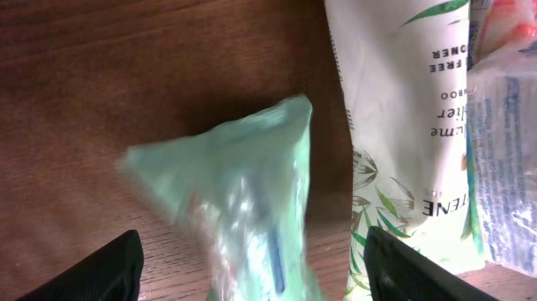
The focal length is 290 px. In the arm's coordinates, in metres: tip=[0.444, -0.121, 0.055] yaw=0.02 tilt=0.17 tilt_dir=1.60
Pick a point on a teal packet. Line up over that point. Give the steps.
Teal packet: pixel (224, 177)
Where the gripper would land: (253, 223)
Offset right in the picture ≈ -0.012 m
Offset up in the picture ≈ 0.015 m
Picture right, in the arm's axes = (cos(yaw), sin(yaw)) = (cos(0.02), sin(0.02)) = (1.000, 0.020)
Picture up, in the arm's axes = (-sin(yaw), cos(yaw)) = (-0.020, 1.000)
Move = offset right × picture right + offset up × picture up = -0.012 × (1.000, 0.020) + 0.015 × (-0.020, 1.000) = (-0.012, 0.015) m
Goal = tip + move = (0.444, -0.121) + (-0.012, 0.015) = (0.432, -0.106) m
Distance to move = √((-0.012)² + 0.015²) = 0.019 m
Already lined up (within 0.02 m)? 0.019 < 0.02, so yes
